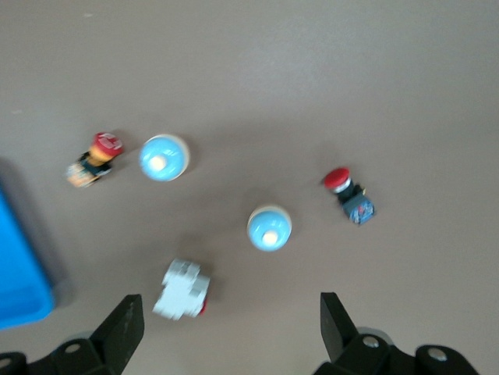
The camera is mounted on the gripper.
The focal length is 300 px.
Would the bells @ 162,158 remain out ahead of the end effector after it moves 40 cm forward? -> no
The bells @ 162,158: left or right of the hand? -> Confirmed: left.
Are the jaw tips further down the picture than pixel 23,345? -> No.
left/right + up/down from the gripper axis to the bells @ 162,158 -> The gripper should go 10.1 cm to the left and 7.2 cm up.
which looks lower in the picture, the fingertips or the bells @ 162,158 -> In the picture, the fingertips appear lower than the bells @ 162,158.
